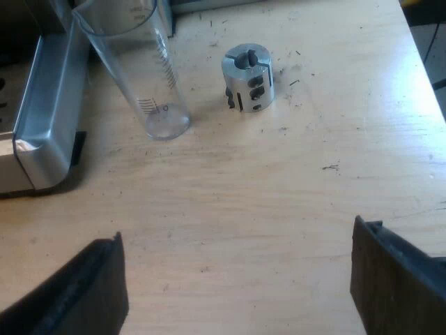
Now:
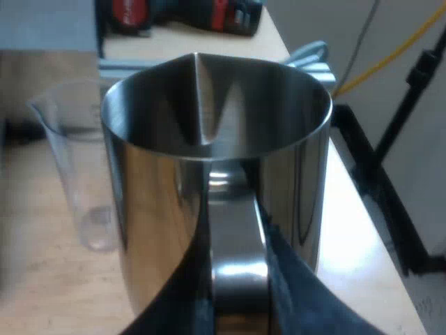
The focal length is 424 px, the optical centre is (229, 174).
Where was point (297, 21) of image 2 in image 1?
out of view
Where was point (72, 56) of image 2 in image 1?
out of view
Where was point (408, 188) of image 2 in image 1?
out of view
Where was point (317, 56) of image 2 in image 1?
out of view
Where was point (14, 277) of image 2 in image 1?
[99, 161]
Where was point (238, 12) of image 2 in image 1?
out of view
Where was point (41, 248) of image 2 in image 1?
[118, 139]
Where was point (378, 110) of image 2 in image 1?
out of view
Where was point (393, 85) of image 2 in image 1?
out of view
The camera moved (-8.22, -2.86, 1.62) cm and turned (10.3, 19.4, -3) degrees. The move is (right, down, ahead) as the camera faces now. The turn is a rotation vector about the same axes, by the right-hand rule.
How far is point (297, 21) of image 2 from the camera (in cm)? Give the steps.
Match in image 1: out of view, so can't triangulate
Depth ≈ 120.5 cm
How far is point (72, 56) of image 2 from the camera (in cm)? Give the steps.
Match in image 1: out of view, so can't triangulate
Depth ≈ 32.9 cm
